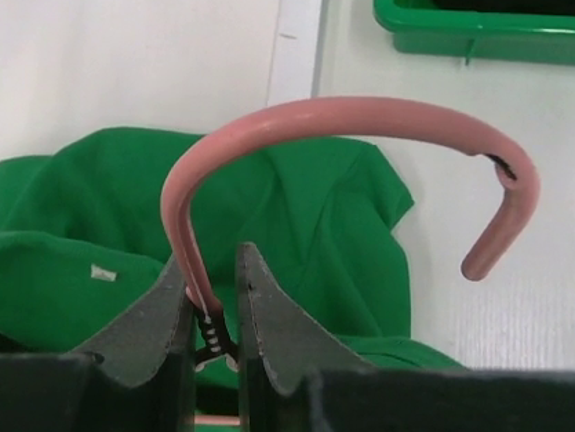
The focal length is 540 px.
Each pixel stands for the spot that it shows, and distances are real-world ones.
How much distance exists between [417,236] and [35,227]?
0.795 feet

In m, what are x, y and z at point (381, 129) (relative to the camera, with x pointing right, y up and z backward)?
(0.012, 0.011, -0.070)

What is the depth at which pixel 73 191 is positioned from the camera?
34.1 cm

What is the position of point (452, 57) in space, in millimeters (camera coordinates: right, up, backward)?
(112, 108, -372)

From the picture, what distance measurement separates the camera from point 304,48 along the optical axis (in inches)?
14.58

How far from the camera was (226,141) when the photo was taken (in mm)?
70

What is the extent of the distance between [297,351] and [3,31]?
0.461m

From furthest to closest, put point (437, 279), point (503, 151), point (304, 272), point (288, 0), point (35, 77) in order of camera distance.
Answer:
point (35, 77), point (288, 0), point (437, 279), point (304, 272), point (503, 151)

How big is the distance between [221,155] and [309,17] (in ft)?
1.089

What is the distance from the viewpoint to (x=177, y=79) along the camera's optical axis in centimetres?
39.8

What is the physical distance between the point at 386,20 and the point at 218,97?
132 mm

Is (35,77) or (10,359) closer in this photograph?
(10,359)

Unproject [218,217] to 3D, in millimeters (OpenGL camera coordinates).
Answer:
(-43, -1, -333)

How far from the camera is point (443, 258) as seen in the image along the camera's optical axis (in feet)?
1.139

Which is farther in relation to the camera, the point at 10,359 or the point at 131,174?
the point at 131,174

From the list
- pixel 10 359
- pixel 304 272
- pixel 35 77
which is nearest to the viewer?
pixel 10 359

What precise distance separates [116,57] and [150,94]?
0.154 feet

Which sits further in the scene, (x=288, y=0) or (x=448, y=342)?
(x=288, y=0)

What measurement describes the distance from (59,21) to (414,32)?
287mm

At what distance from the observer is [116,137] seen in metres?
0.354

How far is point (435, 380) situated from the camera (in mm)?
36

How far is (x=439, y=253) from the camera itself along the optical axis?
0.348m

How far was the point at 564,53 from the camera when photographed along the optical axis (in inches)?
13.44
